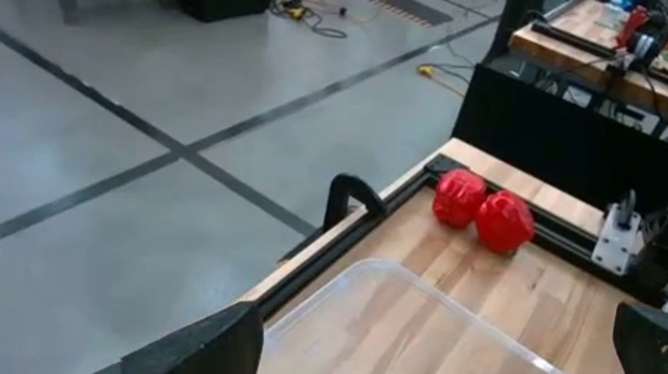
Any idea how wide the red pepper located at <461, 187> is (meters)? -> 0.068 meters
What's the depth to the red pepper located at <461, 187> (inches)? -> The red pepper located at <461, 187> sits about 28.1 inches away.
